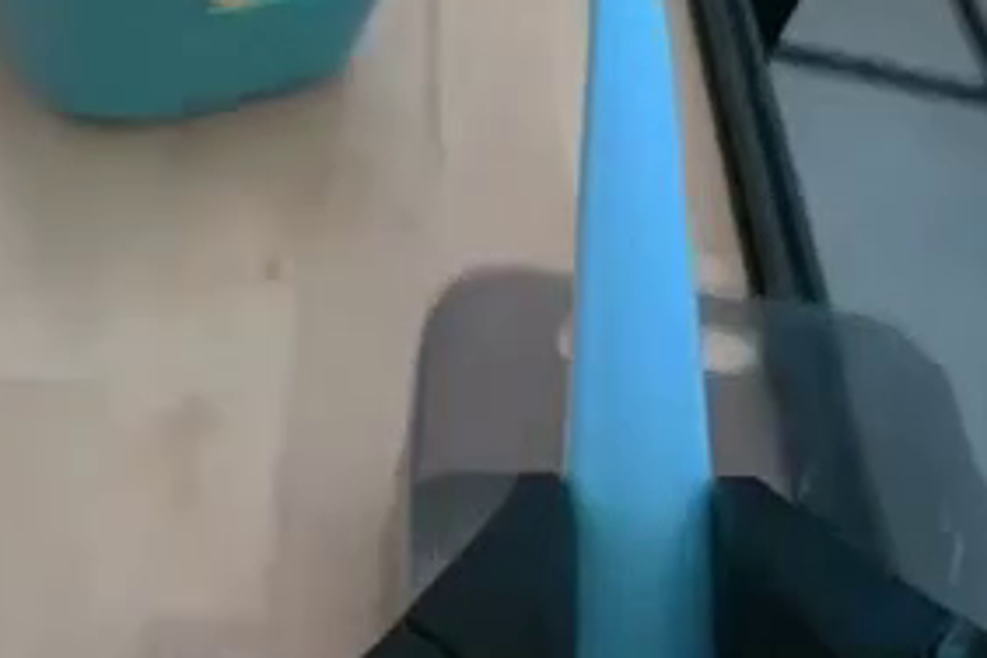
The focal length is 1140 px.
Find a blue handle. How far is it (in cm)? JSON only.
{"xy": [638, 439], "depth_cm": 10.6}
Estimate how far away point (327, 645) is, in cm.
29.3
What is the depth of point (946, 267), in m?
1.77
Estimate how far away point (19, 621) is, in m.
0.28
